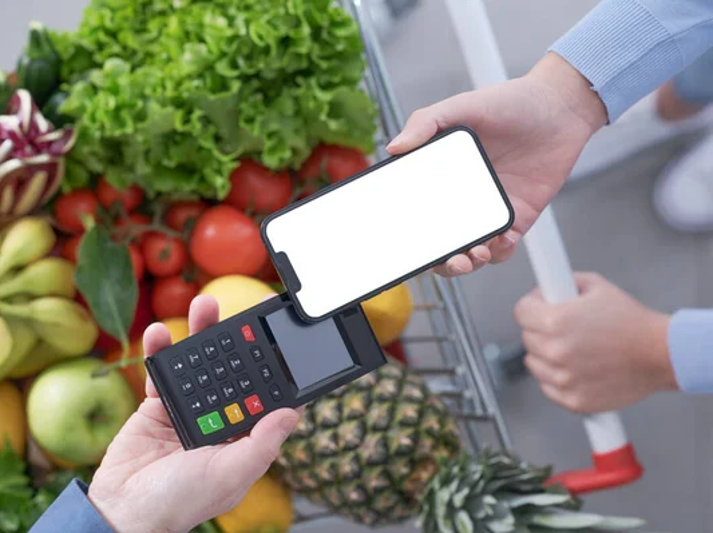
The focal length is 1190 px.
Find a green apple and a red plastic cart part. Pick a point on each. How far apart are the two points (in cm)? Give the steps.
Green apple: pixel (78, 410), depth ≈ 93.6 cm
Red plastic cart part: pixel (603, 472), depth ≈ 97.5 cm
Offset in the image plane ≈ 42.8 cm
Depth offset = 97.5 - 93.6 = 3.9 cm
Distance = √(offset in the image plane² + depth offset²) = √(42.8² + 3.9²) = 43.0 cm
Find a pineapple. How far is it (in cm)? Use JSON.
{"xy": [371, 446], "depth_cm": 92.0}
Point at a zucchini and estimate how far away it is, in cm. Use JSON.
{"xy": [39, 66], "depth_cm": 98.0}
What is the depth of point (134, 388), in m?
0.984
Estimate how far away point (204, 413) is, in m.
0.758
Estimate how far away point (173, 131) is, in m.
0.965
